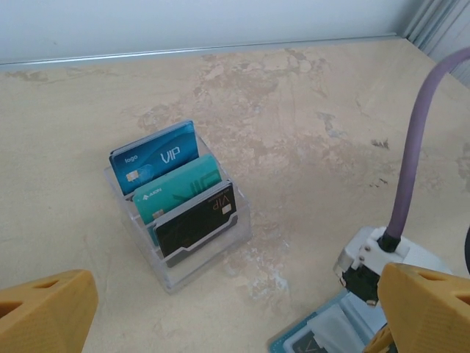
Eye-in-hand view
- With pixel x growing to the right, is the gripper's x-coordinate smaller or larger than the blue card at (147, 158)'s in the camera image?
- larger
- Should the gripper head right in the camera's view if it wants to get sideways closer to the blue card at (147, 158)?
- no
